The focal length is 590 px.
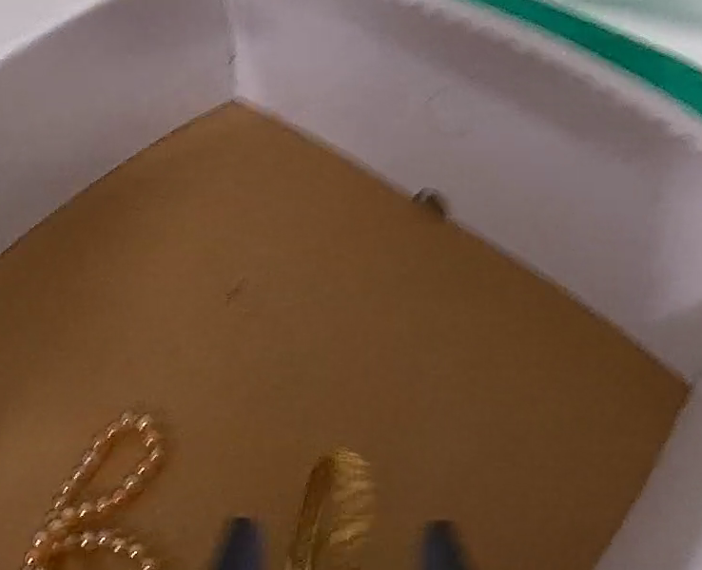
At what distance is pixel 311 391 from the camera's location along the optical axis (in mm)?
219

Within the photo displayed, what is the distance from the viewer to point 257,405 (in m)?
0.22

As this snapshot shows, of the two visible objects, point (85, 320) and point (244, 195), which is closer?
point (85, 320)

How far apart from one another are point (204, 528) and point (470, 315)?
13.4cm

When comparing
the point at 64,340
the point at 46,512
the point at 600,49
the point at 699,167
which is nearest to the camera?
the point at 699,167

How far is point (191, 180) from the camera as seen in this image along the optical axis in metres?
0.29

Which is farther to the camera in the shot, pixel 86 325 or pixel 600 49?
pixel 600 49

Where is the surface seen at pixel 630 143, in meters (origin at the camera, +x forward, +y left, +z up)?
(0.180, -0.094, 0.051)

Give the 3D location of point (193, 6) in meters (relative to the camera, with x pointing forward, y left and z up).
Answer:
(0.270, 0.078, 0.146)

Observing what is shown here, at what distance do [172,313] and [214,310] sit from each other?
0.061 feet

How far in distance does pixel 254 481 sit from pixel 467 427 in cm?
8.0

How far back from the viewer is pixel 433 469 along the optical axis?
20.0 cm

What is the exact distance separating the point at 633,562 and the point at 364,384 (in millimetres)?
119

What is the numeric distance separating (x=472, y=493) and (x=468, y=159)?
0.442 ft

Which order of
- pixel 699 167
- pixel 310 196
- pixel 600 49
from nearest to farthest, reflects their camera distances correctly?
pixel 699 167 → pixel 310 196 → pixel 600 49

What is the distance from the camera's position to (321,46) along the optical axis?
0.848 feet

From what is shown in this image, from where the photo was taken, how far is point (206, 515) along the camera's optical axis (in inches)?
7.48

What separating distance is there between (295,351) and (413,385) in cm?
4.8

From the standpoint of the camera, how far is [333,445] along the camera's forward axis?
0.21 metres

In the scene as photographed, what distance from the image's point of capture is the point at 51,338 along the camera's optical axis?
0.774 feet

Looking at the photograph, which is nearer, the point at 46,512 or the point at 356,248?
the point at 46,512

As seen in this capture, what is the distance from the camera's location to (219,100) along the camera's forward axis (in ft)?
1.06

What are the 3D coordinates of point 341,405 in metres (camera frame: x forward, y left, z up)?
(0.215, 0.003, -0.045)
